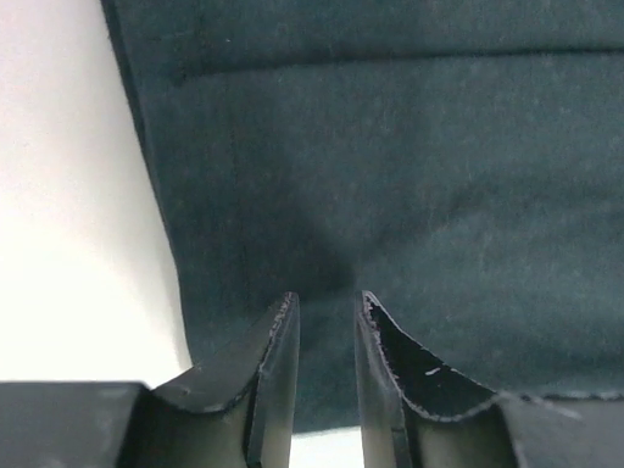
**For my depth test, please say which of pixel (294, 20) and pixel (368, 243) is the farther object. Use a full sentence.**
Given pixel (294, 20) and pixel (368, 243), the farther one from the lens is pixel (368, 243).

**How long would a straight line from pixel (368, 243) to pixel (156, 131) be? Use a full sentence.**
The distance separating pixel (368, 243) and pixel (156, 131) is roughly 8.0 centimetres.

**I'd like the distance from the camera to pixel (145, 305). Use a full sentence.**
The distance between the lens and pixel (145, 305) is 17.6 centimetres.

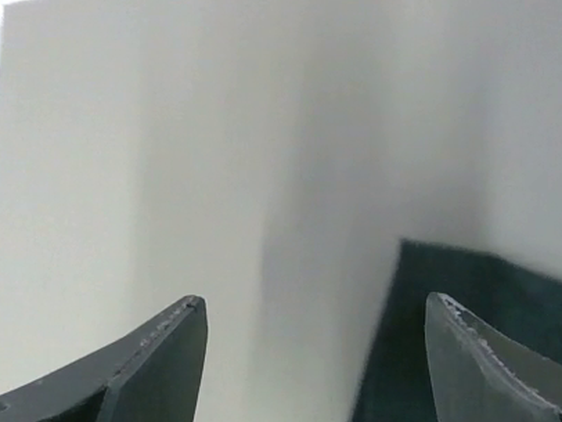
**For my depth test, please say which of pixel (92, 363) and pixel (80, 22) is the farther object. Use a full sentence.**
Given pixel (92, 363) and pixel (80, 22), the farther one from the lens is pixel (80, 22).

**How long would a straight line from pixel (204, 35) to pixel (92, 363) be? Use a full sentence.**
The distance separating pixel (204, 35) and pixel (92, 363) is roughly 15.2 centimetres.

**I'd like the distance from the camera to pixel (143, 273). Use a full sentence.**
The distance between the lens and pixel (143, 273) is 22.1 centimetres.

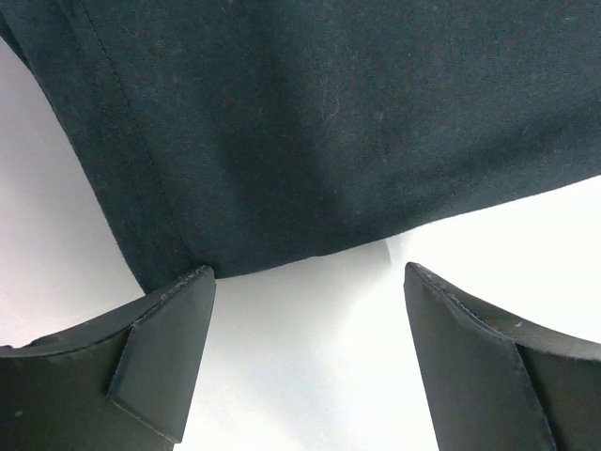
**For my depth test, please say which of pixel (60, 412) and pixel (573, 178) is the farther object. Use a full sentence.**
Given pixel (60, 412) and pixel (573, 178), the farther one from the lens is pixel (573, 178).

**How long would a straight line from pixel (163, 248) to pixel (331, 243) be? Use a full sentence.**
The distance separating pixel (163, 248) and pixel (331, 243) is roughly 6.3 centimetres.

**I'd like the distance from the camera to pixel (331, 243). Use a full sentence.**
The distance between the lens and pixel (331, 243) is 14.2 centimetres.

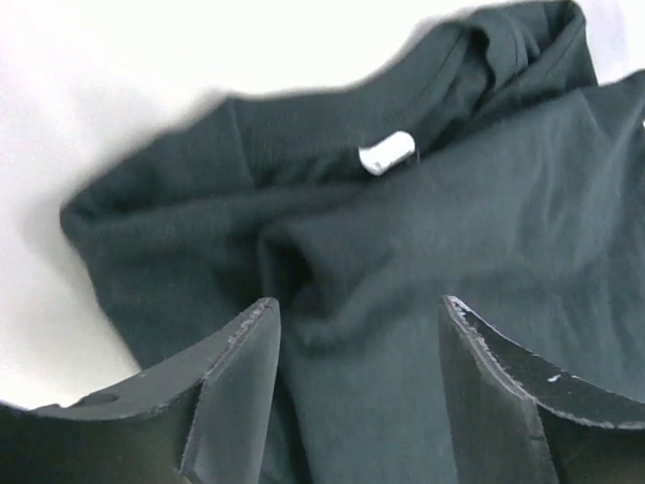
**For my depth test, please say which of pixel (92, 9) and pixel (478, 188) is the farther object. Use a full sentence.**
Given pixel (92, 9) and pixel (478, 188), the farther one from the lens is pixel (478, 188).

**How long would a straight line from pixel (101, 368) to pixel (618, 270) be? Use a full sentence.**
The distance separating pixel (101, 368) and pixel (618, 270) is roughly 26.3 centimetres.

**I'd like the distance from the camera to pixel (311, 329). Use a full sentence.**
The distance between the lens and pixel (311, 329) is 17.2 centimetres.

